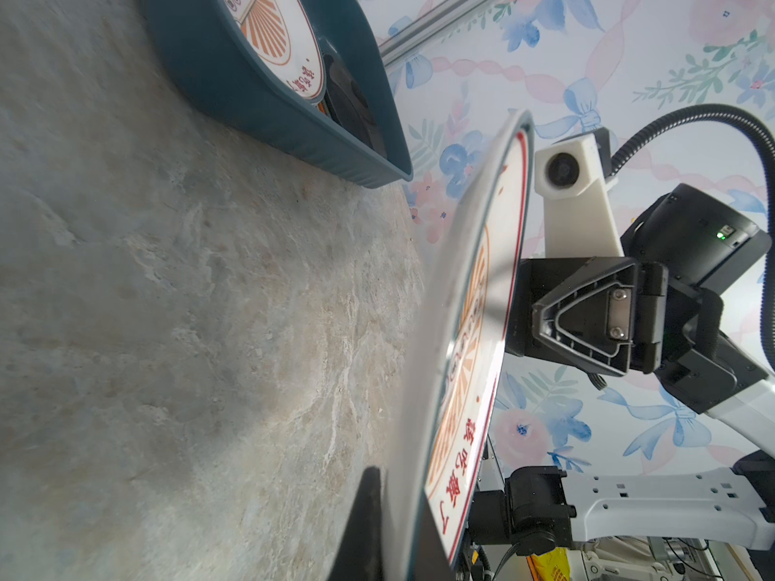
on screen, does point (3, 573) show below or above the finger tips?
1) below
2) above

1

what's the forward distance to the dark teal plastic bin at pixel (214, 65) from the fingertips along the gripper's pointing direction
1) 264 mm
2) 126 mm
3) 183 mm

3

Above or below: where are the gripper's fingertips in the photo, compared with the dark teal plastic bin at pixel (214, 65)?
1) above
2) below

2

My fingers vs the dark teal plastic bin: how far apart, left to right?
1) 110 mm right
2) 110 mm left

2

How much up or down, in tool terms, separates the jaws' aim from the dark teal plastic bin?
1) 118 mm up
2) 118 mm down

1

